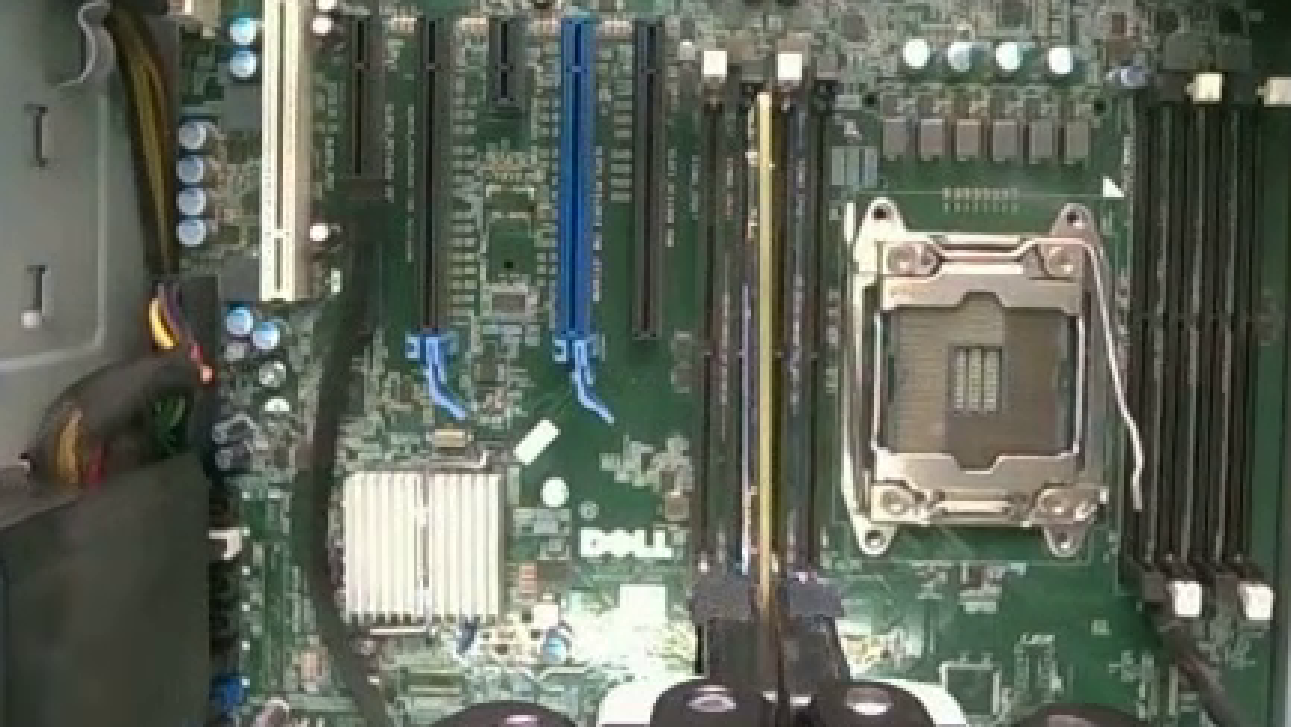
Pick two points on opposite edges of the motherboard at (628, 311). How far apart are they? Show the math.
True span ~ 30.7 cm
Endpoints: (222, 336), (1287, 272)
Apparent span = sqrt((1287 - 222)**2 + (336 - 272)**2) = 1067 px
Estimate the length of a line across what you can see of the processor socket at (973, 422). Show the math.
True span ~ 8.4 cm
Endpoints: (973, 233), (973, 525)
Apparent span = 525 - 233 = 292 px
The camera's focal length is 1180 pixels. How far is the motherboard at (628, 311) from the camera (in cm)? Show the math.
Distance = focal length * true span / apparent span = 1180 * 30.7 / 1067 = 34.0 cm
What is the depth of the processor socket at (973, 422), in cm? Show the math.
Distance = focal length * true span / apparent span = 1180 * 8.4 / 292 = 33.9 cm
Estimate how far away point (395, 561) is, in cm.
33.6
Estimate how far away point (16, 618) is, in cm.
22.8
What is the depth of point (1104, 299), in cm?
33.5
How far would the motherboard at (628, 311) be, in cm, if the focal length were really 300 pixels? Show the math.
Distance = focal length * true span / apparent span = 300 * 30.7 / 1067 = 8.6 cm
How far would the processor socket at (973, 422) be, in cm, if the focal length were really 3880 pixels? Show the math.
Distance = focal length * true span / apparent span = 3880 * 8.4 / 292 = 111.6 cm
